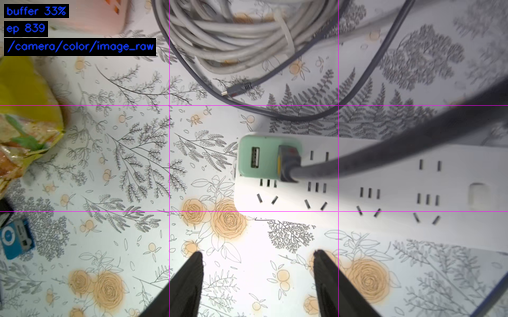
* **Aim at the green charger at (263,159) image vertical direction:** Up.
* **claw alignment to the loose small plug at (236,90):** Left by 2.3 cm / up by 6.6 cm.
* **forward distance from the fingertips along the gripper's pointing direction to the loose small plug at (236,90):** 13.3 cm.
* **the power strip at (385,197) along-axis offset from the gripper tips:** 5.5 cm.
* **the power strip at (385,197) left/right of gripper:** Right.
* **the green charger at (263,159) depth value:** 15.1 cm.
